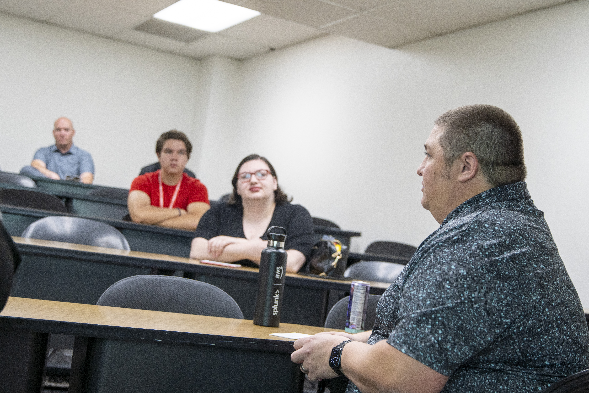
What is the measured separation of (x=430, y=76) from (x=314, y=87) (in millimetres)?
1744

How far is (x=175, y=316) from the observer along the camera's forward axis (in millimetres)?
1421

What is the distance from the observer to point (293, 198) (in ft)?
16.0

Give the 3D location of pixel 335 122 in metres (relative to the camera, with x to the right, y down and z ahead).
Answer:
(0.44, -0.80, 5.80)

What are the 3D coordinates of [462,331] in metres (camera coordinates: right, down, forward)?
(0.30, 0.24, 0.95)

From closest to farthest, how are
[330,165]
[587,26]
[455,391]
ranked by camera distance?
[455,391] → [587,26] → [330,165]

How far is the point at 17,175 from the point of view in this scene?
15.2 ft

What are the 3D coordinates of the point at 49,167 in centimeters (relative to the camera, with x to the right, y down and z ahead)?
(-295, -35, 647)

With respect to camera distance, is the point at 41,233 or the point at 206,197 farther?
the point at 206,197

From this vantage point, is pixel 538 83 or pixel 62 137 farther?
pixel 62 137

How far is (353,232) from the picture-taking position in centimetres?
414

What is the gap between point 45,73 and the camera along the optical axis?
7133 millimetres

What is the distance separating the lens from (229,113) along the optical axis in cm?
764

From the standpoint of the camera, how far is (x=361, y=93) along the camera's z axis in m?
5.50

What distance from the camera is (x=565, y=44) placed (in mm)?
3719

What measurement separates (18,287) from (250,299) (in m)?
0.89

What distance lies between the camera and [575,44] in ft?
12.0

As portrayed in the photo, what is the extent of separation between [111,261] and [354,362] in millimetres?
1267

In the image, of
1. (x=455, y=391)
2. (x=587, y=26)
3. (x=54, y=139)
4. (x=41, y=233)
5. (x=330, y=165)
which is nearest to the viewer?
(x=455, y=391)

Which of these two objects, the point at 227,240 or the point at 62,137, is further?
the point at 62,137

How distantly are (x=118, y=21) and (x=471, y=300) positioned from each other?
6515mm

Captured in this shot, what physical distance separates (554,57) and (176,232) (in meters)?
2.86

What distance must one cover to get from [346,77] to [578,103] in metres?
2.61
